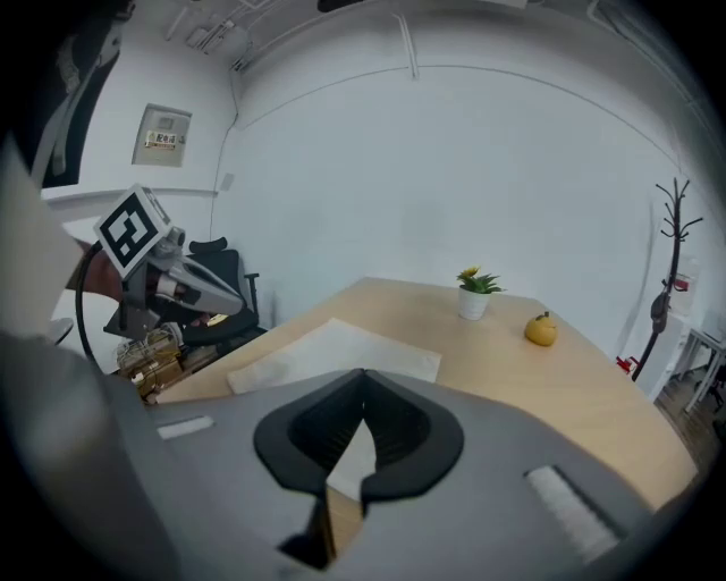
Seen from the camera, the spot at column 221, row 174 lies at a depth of 48.3in.
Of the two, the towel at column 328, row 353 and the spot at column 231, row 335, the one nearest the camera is the towel at column 328, row 353.
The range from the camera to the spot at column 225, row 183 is 48.9in.
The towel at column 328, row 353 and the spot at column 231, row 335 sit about 35.7in from each other.
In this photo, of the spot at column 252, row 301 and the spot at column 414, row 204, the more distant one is the spot at column 252, row 301.
